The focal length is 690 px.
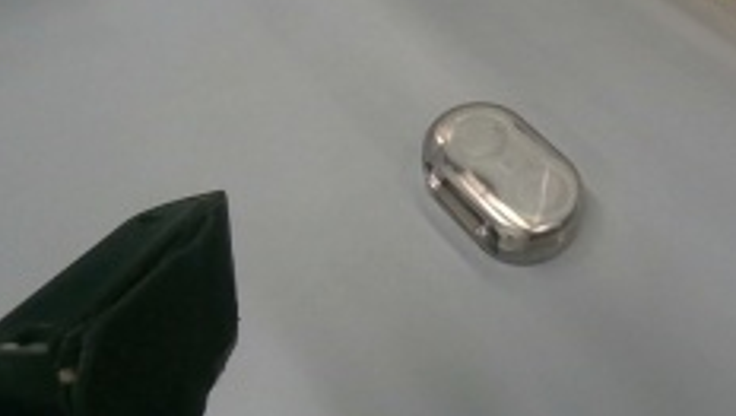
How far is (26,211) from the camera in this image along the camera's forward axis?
0.901 feet

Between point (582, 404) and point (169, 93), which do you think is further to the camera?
point (169, 93)

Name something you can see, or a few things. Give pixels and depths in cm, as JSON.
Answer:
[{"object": "case", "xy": [506, 179], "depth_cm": 23.2}]

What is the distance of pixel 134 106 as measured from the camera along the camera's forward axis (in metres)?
0.295

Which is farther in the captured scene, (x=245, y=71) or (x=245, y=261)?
(x=245, y=71)

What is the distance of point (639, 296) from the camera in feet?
0.730

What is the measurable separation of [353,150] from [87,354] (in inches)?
8.20

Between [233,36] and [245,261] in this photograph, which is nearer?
[245,261]

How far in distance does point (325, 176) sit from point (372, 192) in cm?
2.0

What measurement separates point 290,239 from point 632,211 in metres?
0.124

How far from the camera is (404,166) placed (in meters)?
0.263

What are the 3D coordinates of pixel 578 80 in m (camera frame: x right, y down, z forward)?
(0.087, -0.052, 0.273)

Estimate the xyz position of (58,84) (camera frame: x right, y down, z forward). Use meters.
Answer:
(-0.128, -0.052, 0.307)

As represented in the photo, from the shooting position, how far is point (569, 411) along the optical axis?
0.681 ft

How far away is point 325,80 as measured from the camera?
11.40 inches

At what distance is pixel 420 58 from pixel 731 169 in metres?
0.132

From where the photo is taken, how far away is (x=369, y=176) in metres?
0.262

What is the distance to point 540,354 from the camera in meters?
0.218
